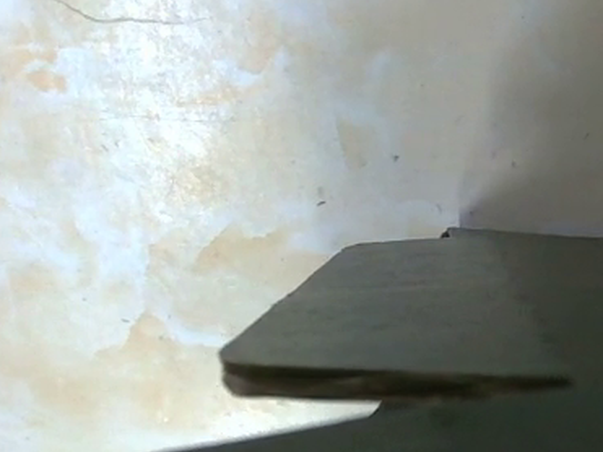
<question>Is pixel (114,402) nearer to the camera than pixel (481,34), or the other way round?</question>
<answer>pixel (481,34)</answer>
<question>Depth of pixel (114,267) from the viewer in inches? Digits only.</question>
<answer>6.5</answer>
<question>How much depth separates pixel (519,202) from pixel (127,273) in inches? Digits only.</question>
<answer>1.2</answer>
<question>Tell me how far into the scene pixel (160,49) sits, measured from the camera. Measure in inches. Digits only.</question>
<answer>5.5</answer>
